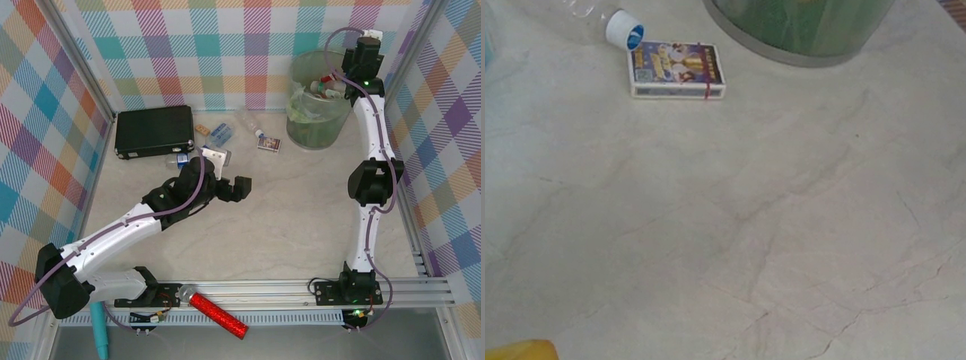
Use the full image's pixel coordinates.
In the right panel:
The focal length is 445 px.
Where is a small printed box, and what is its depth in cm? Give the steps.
Location: (677, 72)
Opposite edges: (628, 69), (721, 69)
Span in the image = 721 - 628 = 93 px
True span ≈ 8.7 cm
Depth = focal length * true span / span in the image = 445 * 8.7 / 93 = 41.6 cm
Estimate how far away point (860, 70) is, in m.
0.53
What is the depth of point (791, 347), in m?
0.33
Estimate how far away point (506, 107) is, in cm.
36.5
